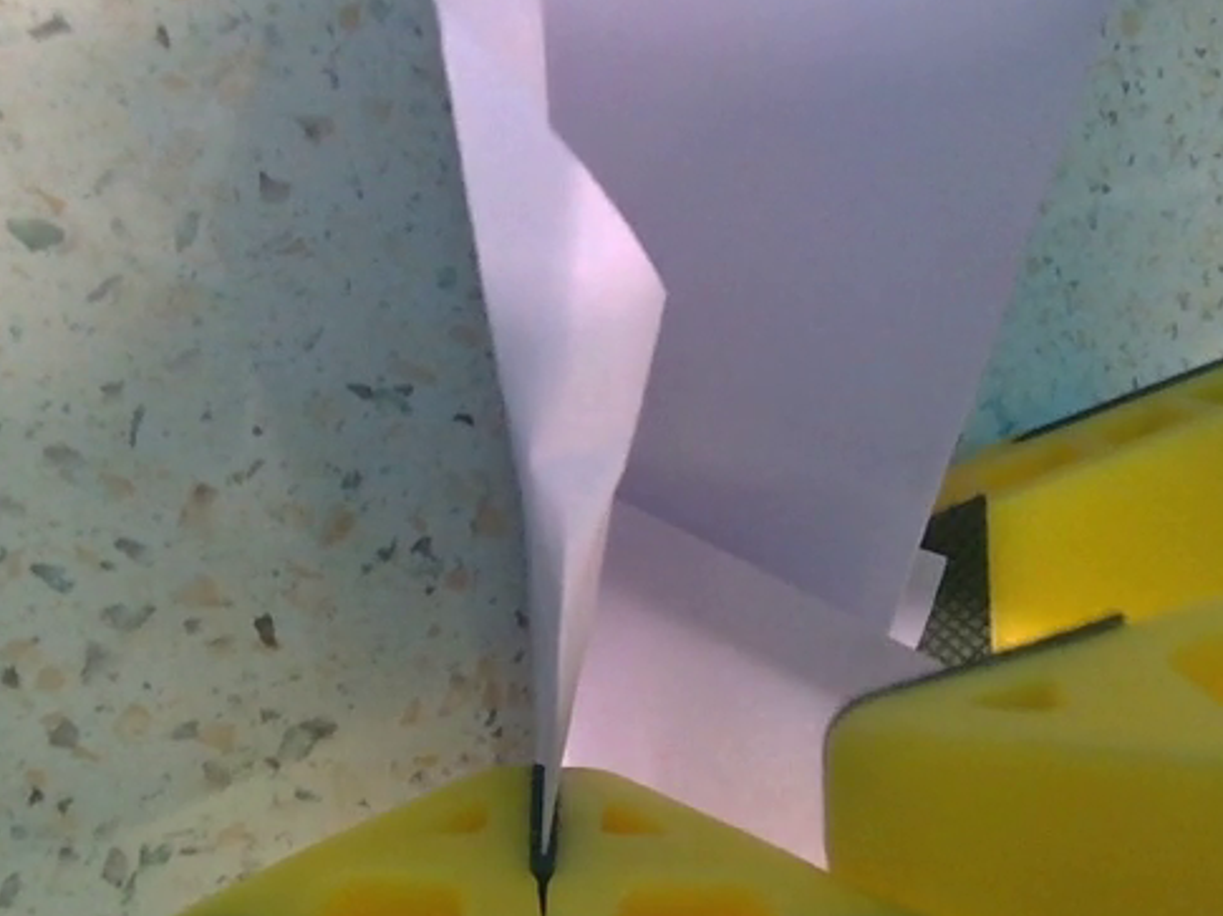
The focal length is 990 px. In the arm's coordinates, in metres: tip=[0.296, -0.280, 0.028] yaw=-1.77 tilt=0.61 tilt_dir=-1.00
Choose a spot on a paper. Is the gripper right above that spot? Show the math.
Paper: pixel (810, 238)
Going straight down, the gripper lands at: (477, 765)
Gap right in the picture ≈ 0.044 m
Gap up in the picture ≈ 0.060 m
Picture right, in the arm's axes = (cos(yaw), sin(yaw)) = (cos(-1.77), sin(-1.77)) = (-0.198, -0.980)
Picture up, in the arm's axes = (-sin(yaw), cos(yaw)) = (0.980, -0.198)
Move = gap right · picture right + gap up · picture up = 0.044 · (-0.198, -0.980) + 0.060 · (0.980, -0.198) = (0.050, -0.055) m
Target = tip + move = (0.296, -0.280) + (0.050, -0.055) = (0.346, -0.335) m
Length of the move = √(0.050² + (-0.055)²) = 0.074 m
Lined up (within 0.02 m)? 0.074 ≥ 0.02, so no
